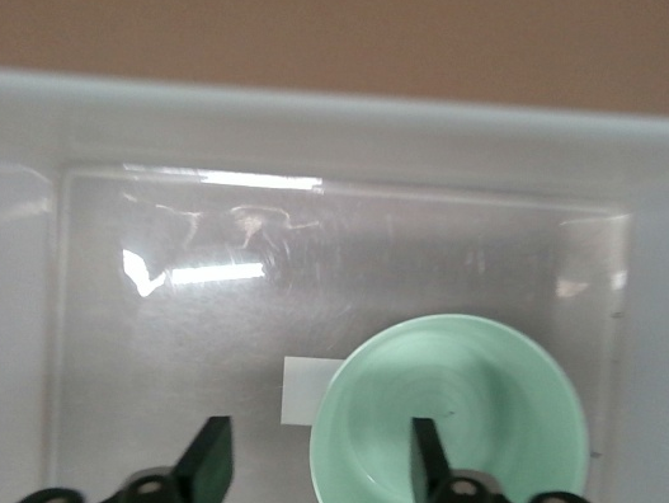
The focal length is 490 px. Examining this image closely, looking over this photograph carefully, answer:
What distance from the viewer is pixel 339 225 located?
255 mm

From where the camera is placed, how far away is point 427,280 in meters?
0.26

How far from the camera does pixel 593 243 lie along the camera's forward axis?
25.4 cm

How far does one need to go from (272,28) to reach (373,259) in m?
0.13

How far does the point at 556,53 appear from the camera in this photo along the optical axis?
258 mm

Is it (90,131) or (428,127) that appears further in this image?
(90,131)

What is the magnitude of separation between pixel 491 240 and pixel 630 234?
7.4cm

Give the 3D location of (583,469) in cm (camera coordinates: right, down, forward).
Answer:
(10.8, 9.5, 20.4)

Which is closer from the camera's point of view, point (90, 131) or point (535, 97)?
point (90, 131)

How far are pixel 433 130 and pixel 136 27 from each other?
17.9 cm

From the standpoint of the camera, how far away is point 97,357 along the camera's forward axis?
0.25 meters

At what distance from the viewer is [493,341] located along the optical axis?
236mm

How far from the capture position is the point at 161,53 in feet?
0.85

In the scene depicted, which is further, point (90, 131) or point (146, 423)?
point (146, 423)

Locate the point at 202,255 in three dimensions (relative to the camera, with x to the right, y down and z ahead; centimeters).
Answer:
(-6.8, 0.3, 25.5)

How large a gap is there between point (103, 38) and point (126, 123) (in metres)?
0.10

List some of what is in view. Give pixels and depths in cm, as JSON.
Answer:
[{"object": "white label", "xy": [309, 389], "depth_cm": 25.4}]

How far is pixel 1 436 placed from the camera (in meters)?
0.23
